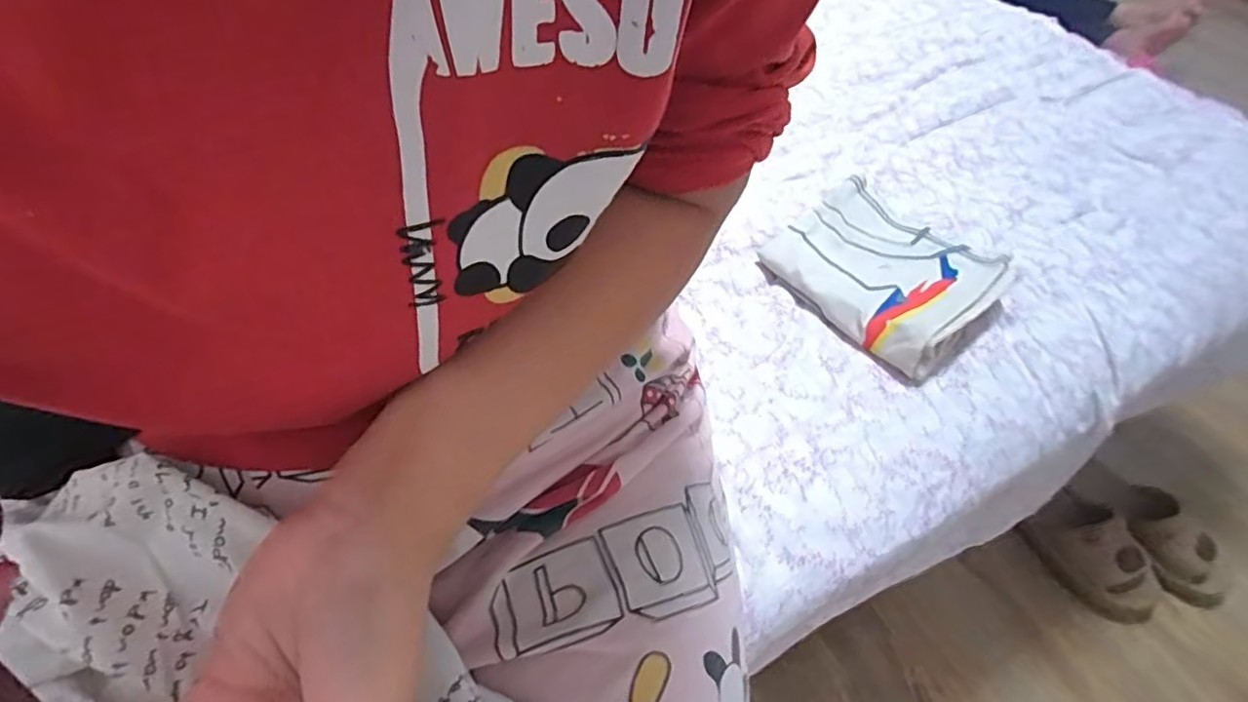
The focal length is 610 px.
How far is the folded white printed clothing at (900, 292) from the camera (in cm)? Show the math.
Edges: (799, 217), (978, 334)
Actual span ≈ 19.4 cm
Span in the image = sqrt((978 - 799)^2 + (334 - 217)^2) = 214 px
Distance from the camera = focal length * actual span / span in the image = 610 * 19.4 / 214 = 55.3 cm
